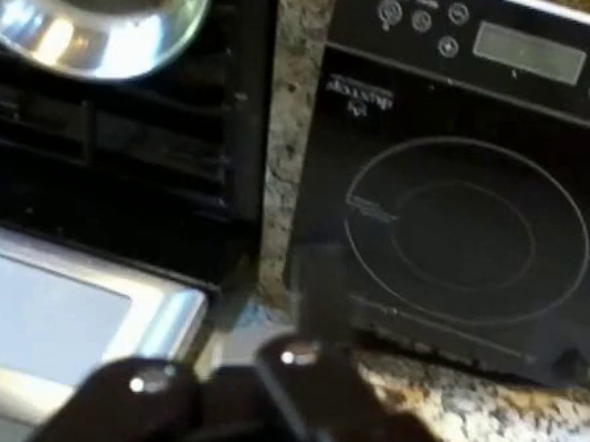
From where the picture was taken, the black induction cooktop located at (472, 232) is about 32in away.
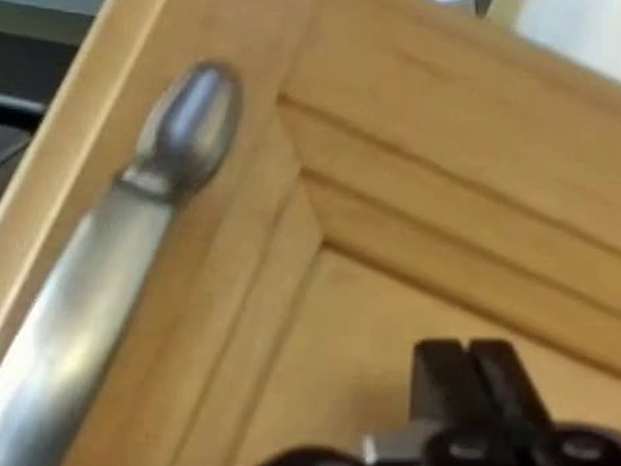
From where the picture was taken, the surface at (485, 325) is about 8in away.
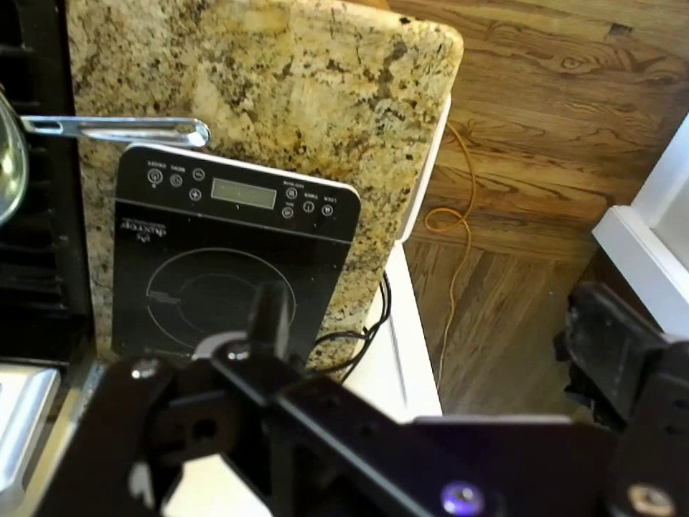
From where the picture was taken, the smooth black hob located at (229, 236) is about 26in away.
